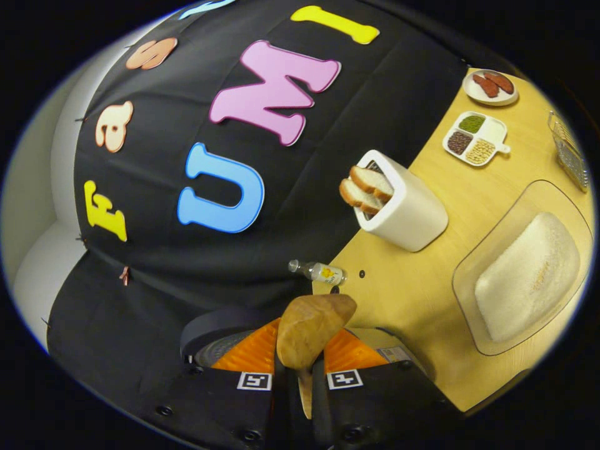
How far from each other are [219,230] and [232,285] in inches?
13.77

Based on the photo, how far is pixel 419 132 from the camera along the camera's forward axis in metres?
0.504

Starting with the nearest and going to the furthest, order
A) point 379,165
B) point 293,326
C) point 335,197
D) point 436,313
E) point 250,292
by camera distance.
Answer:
point 293,326 < point 436,313 < point 379,165 < point 335,197 < point 250,292

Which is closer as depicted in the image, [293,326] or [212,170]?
[293,326]

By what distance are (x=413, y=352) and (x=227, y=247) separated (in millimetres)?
718

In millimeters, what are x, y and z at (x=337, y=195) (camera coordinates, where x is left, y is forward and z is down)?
(-122, 632, -106)

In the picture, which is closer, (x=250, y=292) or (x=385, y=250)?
(x=385, y=250)

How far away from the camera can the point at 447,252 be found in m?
0.322

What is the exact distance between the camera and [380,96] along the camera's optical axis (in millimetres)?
447

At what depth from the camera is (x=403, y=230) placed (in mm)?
335

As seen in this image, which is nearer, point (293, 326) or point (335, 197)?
point (293, 326)

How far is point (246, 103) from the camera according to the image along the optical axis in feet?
1.496

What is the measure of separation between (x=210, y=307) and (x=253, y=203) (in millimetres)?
709

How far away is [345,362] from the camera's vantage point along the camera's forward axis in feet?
0.249

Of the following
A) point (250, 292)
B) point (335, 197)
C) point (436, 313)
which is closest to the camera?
point (436, 313)

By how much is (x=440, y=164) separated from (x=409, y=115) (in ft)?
0.762

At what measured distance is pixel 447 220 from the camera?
1.069 ft

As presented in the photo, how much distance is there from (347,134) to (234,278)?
75.9cm

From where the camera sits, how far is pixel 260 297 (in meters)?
0.894

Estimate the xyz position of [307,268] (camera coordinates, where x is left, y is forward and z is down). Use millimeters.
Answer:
(-21, 566, 142)

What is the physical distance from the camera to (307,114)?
19.21 inches

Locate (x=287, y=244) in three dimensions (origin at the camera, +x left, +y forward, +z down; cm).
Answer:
(4.7, 73.1, 7.9)

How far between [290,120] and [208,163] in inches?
11.28
